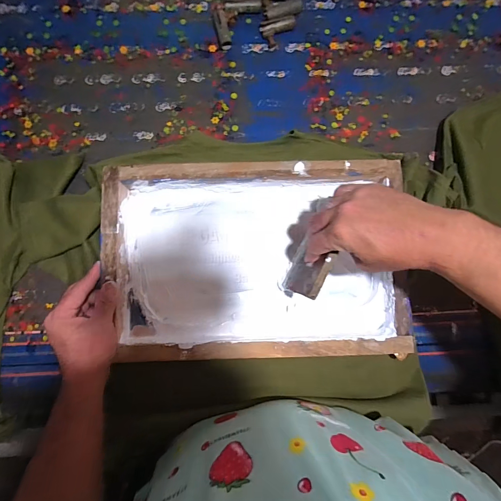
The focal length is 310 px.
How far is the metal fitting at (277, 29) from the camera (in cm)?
52.5
